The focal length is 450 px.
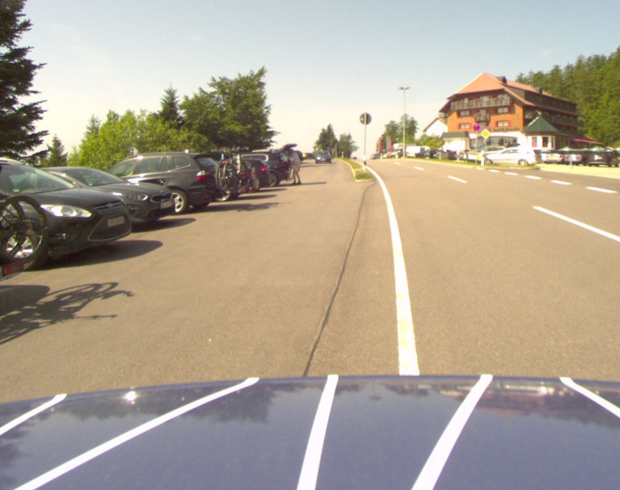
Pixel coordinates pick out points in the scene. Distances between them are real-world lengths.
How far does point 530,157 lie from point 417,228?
28.0 m

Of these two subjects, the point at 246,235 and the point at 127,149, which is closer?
the point at 246,235

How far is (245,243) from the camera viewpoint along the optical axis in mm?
8395

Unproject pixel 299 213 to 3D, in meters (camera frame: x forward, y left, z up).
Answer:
(11.84, 0.24, 0.85)

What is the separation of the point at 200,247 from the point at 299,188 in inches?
466

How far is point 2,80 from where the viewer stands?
13.4m

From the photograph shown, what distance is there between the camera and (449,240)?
8051 millimetres

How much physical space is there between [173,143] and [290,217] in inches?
1048

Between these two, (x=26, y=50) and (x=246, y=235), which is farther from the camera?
(x=26, y=50)

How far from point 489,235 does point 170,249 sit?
565 centimetres

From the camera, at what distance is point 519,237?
804 cm

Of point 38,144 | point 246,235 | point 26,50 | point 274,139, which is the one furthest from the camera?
point 274,139

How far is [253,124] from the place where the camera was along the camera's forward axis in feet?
146

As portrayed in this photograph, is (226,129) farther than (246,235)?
Yes

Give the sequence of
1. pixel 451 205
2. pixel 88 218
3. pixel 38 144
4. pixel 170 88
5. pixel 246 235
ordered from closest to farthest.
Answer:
pixel 88 218 < pixel 246 235 < pixel 451 205 < pixel 38 144 < pixel 170 88

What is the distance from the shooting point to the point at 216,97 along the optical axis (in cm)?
3980

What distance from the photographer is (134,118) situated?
115 ft

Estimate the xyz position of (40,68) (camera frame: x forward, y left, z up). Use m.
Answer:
(14.00, 8.51, 5.58)

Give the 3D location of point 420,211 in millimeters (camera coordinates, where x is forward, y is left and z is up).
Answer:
(11476, -2833, 867)

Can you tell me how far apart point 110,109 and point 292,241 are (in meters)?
56.3

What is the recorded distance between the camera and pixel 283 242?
8.39 m

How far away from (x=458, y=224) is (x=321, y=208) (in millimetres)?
4253

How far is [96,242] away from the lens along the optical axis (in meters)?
6.83
